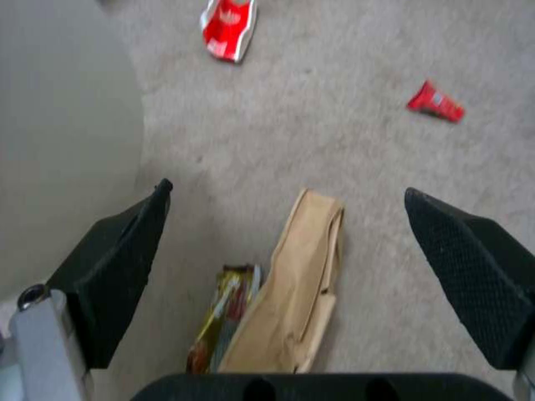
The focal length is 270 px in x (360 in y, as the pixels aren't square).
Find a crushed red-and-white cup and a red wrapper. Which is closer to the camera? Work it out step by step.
Crushed red-and-white cup: at (228, 27), depth ≈ 48.5 cm
Red wrapper: at (435, 102), depth ≈ 37.9 cm
Compare the depths: 37.9 < 48.5
Closer to the camera: red wrapper
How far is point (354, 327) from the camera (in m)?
0.273
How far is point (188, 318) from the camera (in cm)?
29.7
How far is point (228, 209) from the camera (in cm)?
35.2
